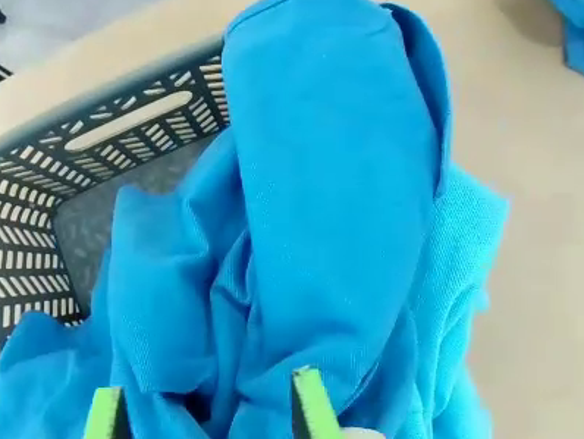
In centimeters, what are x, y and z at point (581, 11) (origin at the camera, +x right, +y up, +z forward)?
(21.9, 15.4, 33.4)

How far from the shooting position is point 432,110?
0.215 meters

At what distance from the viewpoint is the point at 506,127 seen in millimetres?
390

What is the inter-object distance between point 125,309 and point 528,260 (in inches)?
12.34

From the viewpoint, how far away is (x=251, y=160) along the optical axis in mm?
198

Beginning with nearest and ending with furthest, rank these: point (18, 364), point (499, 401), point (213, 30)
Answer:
point (18, 364) < point (499, 401) < point (213, 30)

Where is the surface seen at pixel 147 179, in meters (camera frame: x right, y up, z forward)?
(-0.106, 0.030, 0.381)

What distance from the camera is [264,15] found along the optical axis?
0.726ft

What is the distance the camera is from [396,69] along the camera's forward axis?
0.210 m

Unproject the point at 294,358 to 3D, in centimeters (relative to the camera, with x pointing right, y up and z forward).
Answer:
(0.1, -4.6, 17.4)

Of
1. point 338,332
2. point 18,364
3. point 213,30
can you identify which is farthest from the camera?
point 213,30

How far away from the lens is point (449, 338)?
219mm

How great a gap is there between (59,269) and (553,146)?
393mm

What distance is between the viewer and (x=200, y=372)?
0.592ft

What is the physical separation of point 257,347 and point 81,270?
0.785 ft

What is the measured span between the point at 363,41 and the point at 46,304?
25.9cm

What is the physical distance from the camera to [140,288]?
0.185 m

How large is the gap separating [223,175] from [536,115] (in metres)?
0.290

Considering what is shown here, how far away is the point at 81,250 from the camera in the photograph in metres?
0.377

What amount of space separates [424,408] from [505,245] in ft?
0.702

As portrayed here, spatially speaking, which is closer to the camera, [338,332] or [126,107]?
[338,332]

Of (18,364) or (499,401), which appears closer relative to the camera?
(18,364)

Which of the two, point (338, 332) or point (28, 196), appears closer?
point (338, 332)
